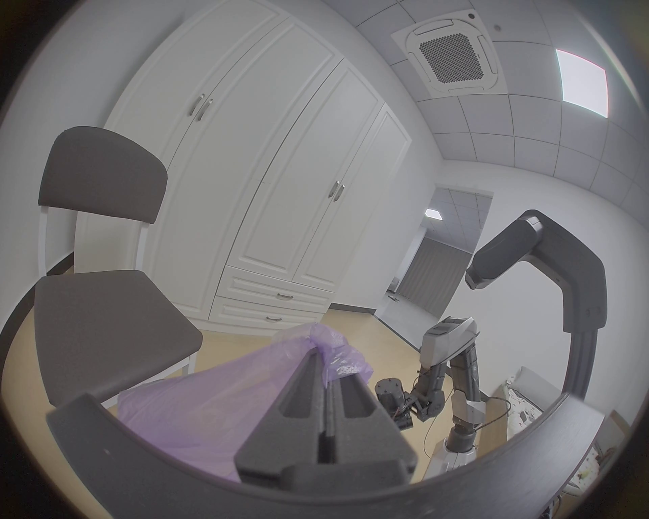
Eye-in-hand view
From this vantage point, how far off is the point at (381,331)? -> Its depth is about 222.0 cm.
How far from the camera would you say the point at (206,204) is? -> 66.1 cm from the camera.
Which one is less deep in the scene, the point at (332,322) or the point at (478,205)? -> Pretty sure it's the point at (332,322).
Determine whether the point at (175,190) or the point at (369,156) is closer to the camera. -> I'd say the point at (175,190).
Need depth of the point at (368,118) from the camera. -> Estimated at 88.6 cm.
how far between the point at (478,205) and the point at (206,204) -> Estimated: 451.1 cm.
